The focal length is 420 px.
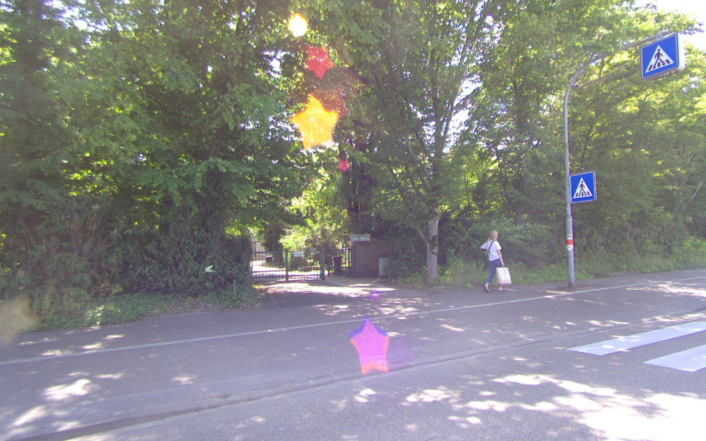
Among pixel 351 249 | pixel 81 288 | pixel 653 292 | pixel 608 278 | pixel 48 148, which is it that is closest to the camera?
pixel 81 288

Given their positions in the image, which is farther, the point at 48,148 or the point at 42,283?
the point at 48,148

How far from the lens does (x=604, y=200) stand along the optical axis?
17244mm

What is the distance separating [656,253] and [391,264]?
1264cm

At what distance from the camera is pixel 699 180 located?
85.0ft

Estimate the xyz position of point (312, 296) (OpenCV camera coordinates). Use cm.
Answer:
(-98, 179, 1021)

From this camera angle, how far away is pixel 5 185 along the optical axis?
8974mm

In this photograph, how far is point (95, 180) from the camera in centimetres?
875

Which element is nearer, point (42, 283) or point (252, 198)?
point (42, 283)

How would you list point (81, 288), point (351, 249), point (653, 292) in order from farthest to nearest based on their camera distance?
1. point (351, 249)
2. point (653, 292)
3. point (81, 288)

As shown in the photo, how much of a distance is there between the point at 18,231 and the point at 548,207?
15.5 m

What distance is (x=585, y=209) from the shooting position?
670 inches

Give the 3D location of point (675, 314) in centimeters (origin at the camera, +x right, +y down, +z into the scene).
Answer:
(658, 184, 839)

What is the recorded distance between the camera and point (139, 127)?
358 inches

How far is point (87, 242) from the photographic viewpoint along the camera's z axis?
8576 mm

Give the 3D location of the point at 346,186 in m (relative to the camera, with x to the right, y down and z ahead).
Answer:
(-0.30, -1.66, 21.29)

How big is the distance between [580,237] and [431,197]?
7977 millimetres

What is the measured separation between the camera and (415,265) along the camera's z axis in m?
13.9

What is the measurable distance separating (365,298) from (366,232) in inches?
365

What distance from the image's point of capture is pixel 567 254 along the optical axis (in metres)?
17.4

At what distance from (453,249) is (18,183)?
516 inches

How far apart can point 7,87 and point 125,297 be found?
464 centimetres

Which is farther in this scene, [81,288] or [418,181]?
[418,181]
